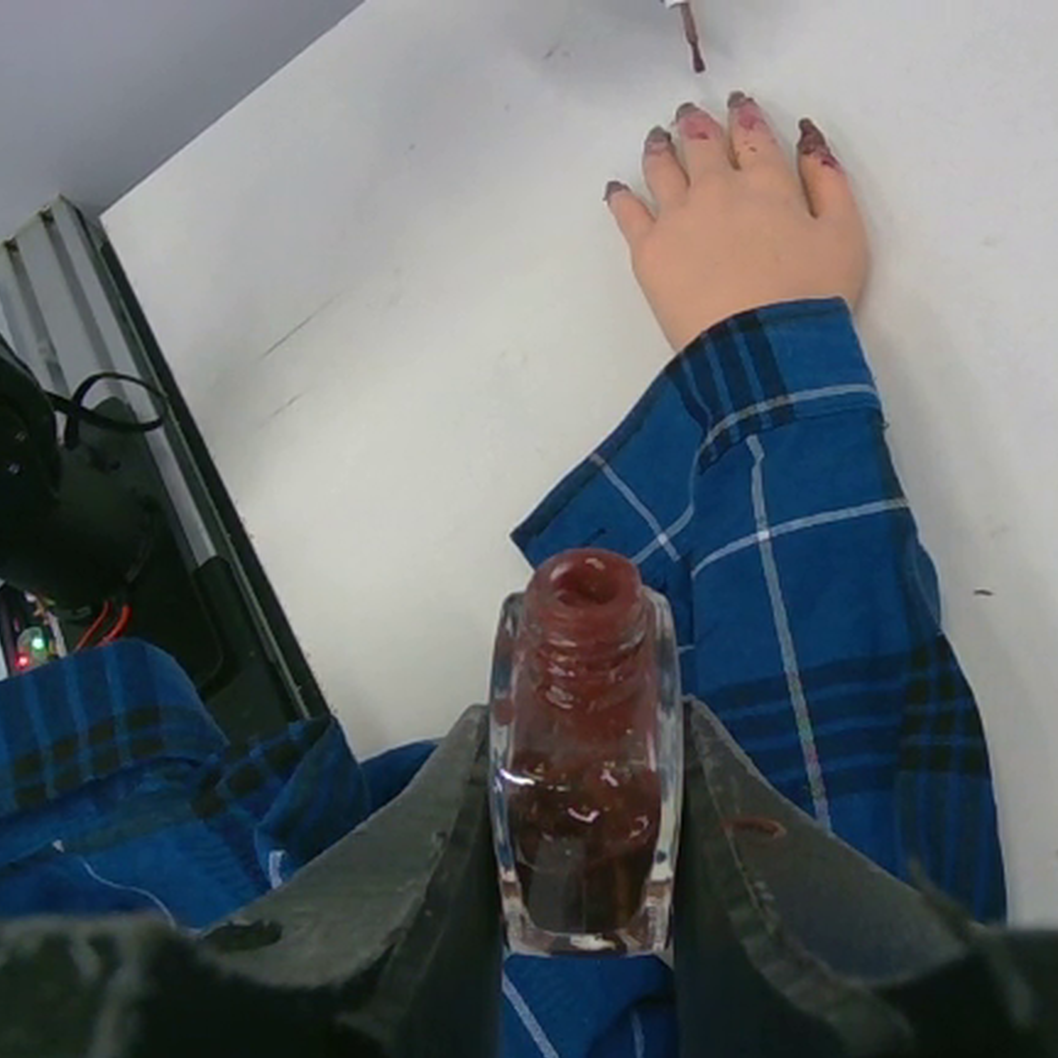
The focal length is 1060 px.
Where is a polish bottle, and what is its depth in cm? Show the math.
Position in the image: (584, 709)
Edge pixels: (585, 549), (585, 953)
Span in pixels = 953 - 549 = 404 px
Real span ≈ 4.7 cm
Distance from the camera = focal length * real span / span in pixels = 1060 * 4.7 / 404 = 12.3 cm
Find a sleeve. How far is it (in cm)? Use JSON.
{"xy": [735, 488], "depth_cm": 32.5}
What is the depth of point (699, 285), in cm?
37.6
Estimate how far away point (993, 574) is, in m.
0.336
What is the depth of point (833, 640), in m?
0.300
